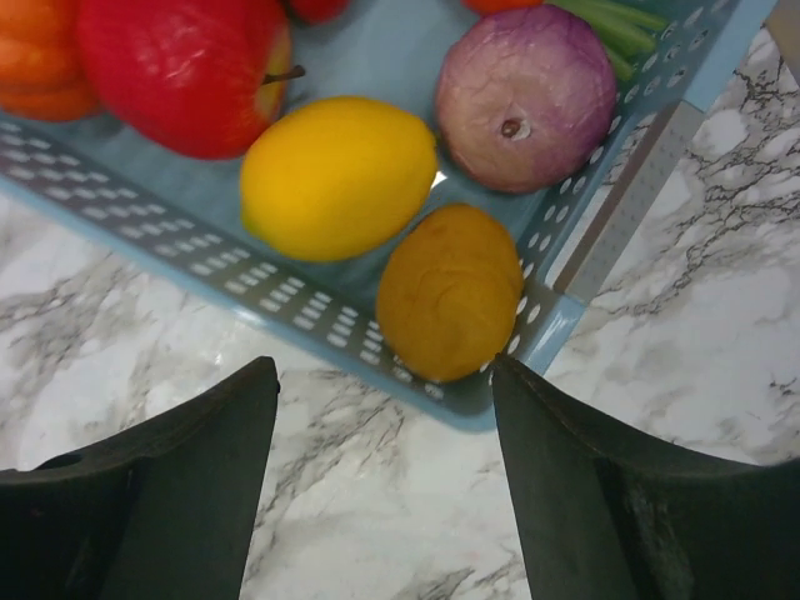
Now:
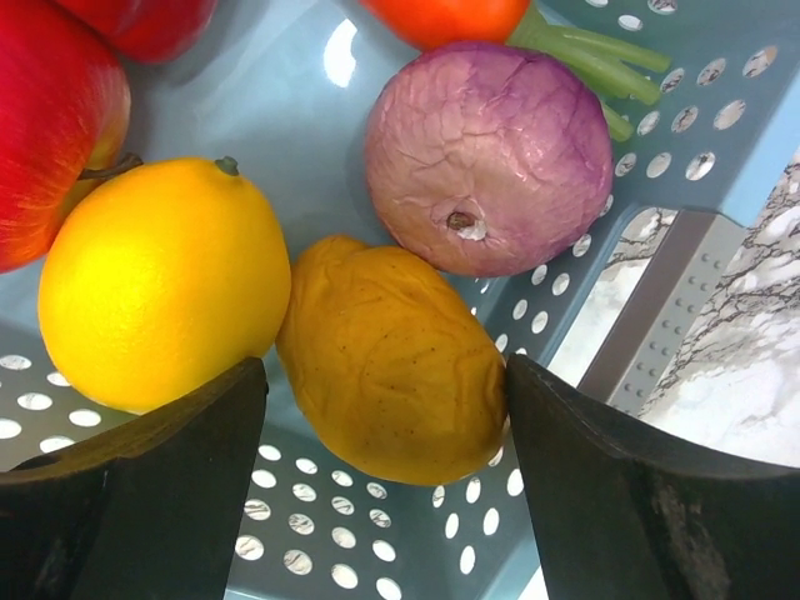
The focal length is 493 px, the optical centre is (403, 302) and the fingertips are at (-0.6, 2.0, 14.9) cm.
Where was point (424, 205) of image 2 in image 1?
[483, 123]
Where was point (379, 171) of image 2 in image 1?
[448, 111]
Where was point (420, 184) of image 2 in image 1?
[478, 106]
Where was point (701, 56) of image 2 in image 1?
[688, 10]
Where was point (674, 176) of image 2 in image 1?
[660, 89]
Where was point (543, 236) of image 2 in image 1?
[572, 118]
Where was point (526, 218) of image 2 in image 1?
[555, 105]
